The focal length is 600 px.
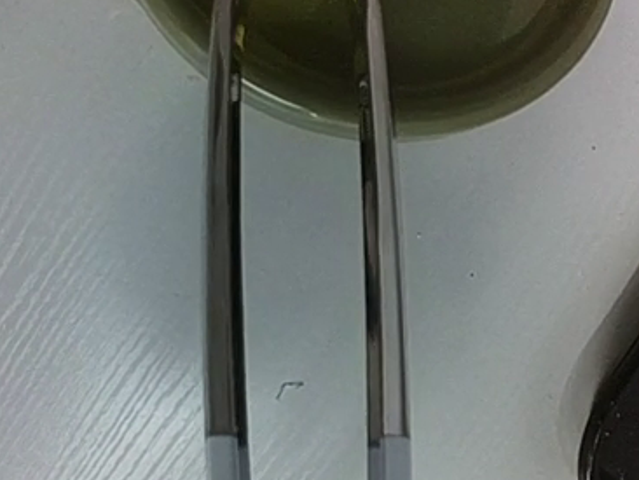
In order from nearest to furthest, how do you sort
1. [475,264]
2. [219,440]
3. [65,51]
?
[219,440]
[65,51]
[475,264]

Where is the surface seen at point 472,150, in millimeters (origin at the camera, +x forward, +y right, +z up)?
(186, 49, 29)

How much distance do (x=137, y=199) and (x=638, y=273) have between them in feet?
0.573

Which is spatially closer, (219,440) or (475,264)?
(219,440)

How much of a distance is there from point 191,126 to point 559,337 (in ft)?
0.464

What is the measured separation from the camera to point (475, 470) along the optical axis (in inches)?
7.77

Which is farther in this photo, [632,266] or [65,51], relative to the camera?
[632,266]

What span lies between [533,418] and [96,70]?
18.6 cm

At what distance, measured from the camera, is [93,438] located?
178mm

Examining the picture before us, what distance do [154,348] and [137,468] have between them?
0.139 ft

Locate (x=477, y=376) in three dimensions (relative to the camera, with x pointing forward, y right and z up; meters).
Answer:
(0.194, 0.053, -0.046)

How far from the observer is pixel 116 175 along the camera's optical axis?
6.75 inches

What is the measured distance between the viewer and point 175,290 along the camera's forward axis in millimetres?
177

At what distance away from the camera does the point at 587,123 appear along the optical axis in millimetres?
191

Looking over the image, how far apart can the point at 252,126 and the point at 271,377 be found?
7.7 centimetres

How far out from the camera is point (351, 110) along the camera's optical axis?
168mm

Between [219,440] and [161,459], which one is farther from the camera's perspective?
[161,459]

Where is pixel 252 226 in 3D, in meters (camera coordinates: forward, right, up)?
(0.179, -0.020, 0.004)

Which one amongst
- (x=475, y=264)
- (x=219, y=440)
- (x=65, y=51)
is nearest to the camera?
(x=219, y=440)

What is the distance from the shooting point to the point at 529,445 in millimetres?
199

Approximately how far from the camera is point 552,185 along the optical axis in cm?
19.1

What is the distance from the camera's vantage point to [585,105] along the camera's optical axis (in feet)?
0.624

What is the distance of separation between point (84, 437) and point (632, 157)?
0.694ft
